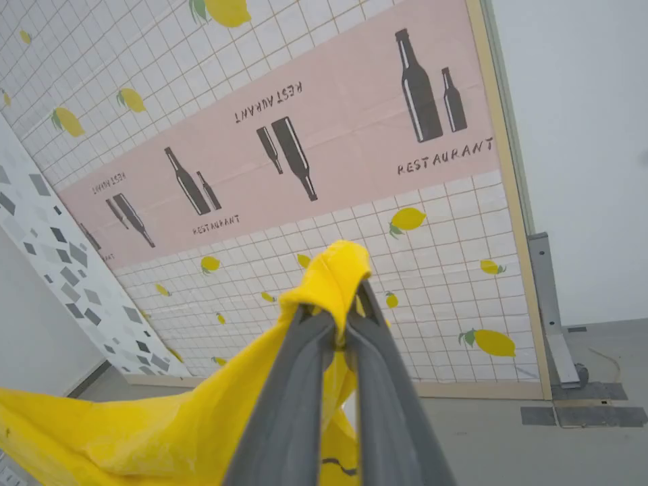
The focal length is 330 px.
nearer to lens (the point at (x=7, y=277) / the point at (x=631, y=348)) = the point at (x=631, y=348)
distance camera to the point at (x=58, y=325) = 1.77 meters
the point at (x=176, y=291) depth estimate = 1.10 meters
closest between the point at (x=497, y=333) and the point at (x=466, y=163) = the point at (x=466, y=163)
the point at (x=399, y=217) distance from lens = 0.70 meters
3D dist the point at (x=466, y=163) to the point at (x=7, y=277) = 2.10 meters
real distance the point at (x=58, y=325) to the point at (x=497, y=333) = 2.11 meters
